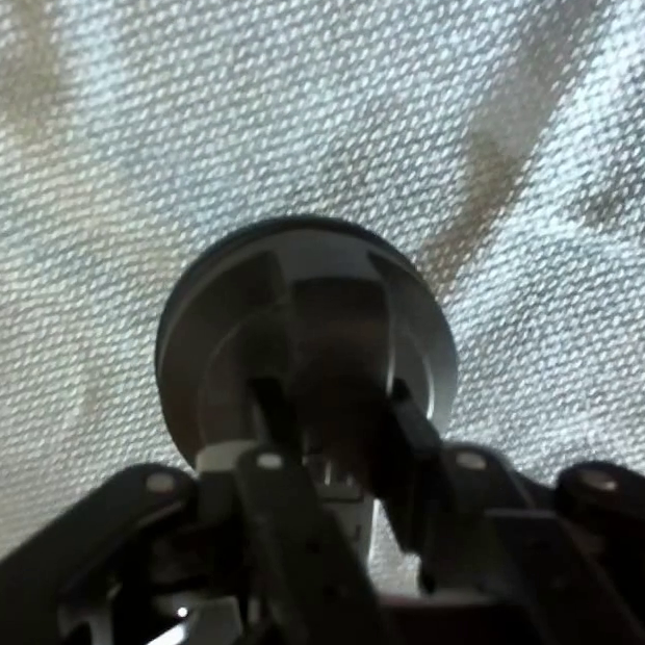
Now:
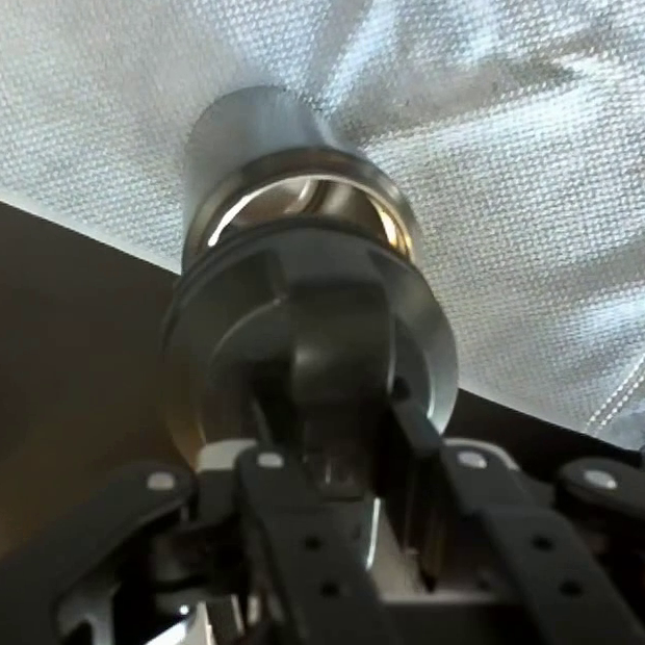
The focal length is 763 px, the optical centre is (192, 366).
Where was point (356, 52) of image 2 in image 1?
hidden
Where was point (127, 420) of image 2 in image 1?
out of view
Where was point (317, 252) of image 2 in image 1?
moved
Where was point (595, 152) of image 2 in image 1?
out of view
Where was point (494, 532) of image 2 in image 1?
on the gripper
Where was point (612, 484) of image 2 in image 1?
on the gripper
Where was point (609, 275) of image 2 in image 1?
out of view
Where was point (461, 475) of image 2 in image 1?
on the gripper
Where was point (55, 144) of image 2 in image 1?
out of view
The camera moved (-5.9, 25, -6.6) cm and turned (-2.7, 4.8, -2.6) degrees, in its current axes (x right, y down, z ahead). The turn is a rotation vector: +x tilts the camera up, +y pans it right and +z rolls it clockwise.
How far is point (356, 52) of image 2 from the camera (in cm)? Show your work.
In image 1: hidden, so can't triangulate
Depth by eye ≈ 41.9 cm
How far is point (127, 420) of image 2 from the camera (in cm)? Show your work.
In image 1: out of view, so can't triangulate
Depth by eye ≈ 52.0 cm
